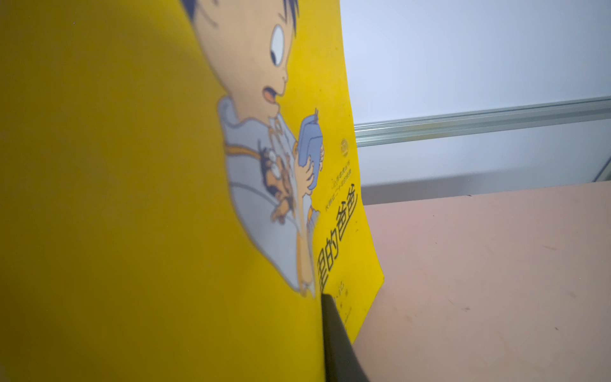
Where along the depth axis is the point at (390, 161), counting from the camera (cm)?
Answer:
Approx. 43.1 cm.
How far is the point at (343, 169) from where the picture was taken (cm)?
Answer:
Approx. 12.4 cm.
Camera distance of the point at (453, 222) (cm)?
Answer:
Approx. 21.0 cm.
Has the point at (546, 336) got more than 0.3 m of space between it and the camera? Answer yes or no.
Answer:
No.
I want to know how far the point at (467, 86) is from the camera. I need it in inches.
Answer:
Approx. 14.4 in.
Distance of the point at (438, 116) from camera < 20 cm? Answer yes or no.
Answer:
No.
